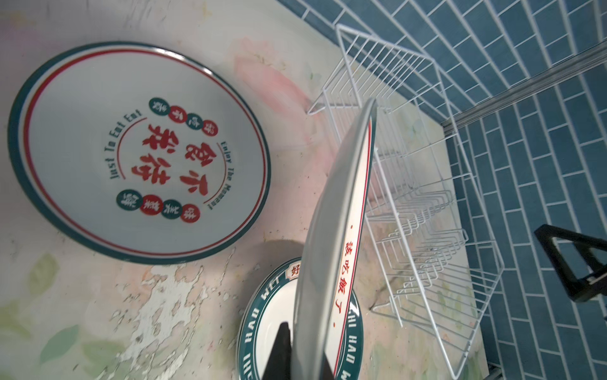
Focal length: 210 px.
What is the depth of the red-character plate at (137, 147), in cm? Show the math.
Actual span ≈ 19.1 cm
Opposite edges: (107, 254), (171, 51)
Span in the image = √((171 − 107)² + (254 − 51)²) = 213 px
Distance from the camera = focal length × actual span / span in the image = 210 × 19.1 / 213 = 18.8 cm
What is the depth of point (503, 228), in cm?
62.6
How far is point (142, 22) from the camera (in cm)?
25.8
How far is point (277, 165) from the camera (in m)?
0.32
